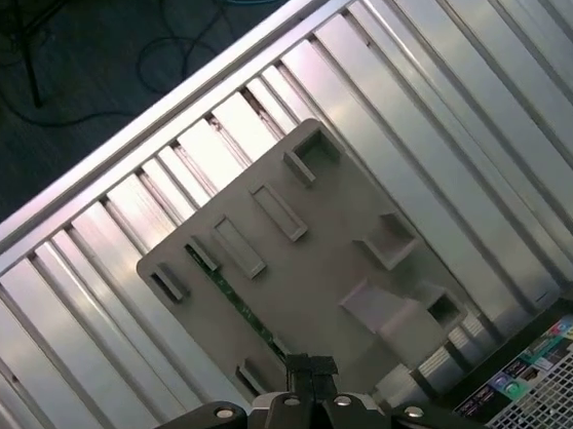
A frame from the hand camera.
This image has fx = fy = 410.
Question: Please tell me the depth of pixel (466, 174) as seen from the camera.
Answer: 37.1 centimetres

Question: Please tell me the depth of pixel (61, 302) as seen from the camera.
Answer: 35.4 centimetres

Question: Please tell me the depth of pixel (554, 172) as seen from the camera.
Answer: 37.4 centimetres

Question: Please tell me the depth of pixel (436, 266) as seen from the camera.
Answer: 36.0 centimetres

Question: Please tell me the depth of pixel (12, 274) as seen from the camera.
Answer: 35.2 centimetres

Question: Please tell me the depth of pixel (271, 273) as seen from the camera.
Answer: 35.2 centimetres

